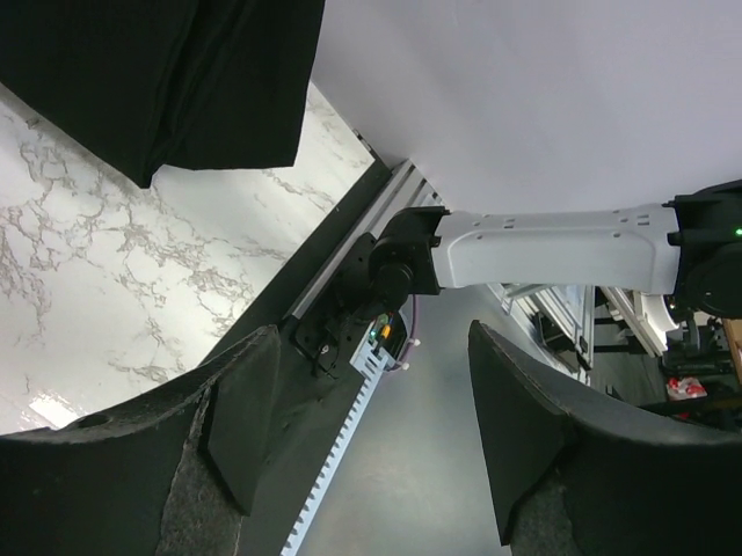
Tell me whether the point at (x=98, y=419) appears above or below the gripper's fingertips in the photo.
Below
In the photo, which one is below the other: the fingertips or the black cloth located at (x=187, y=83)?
The fingertips
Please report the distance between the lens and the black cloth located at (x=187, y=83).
32.7 centimetres
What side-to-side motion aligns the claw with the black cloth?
Left by 13.6 centimetres
